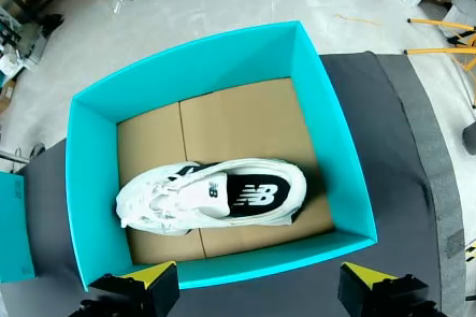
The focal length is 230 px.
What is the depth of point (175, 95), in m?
0.355
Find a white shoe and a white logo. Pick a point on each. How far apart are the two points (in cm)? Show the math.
White shoe: pixel (172, 199), depth ~ 27.1 cm
White logo: pixel (260, 196), depth ~ 30.6 cm
Offset across the image ~ 11.2 cm
Depth offset = 30.6 - 27.1 = 3.5 cm
Total distance = sqrt(offset across the image**2 + depth offset**2) = sqrt(11.2**2 + 3.5**2) = 11.7 cm
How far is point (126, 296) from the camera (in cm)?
6.1
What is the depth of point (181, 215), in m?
0.267
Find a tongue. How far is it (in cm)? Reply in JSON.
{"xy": [205, 196], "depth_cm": 26.3}
